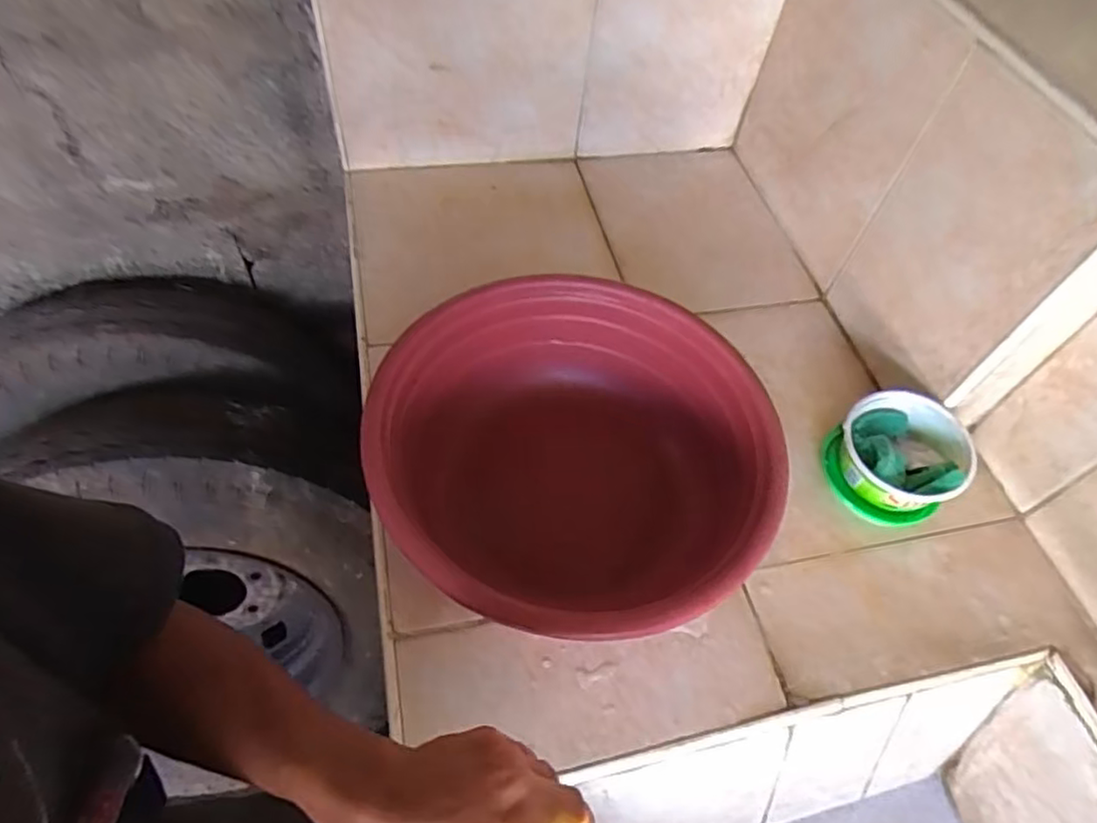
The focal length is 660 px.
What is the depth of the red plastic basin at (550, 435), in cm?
55.4
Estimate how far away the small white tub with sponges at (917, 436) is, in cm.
63.5
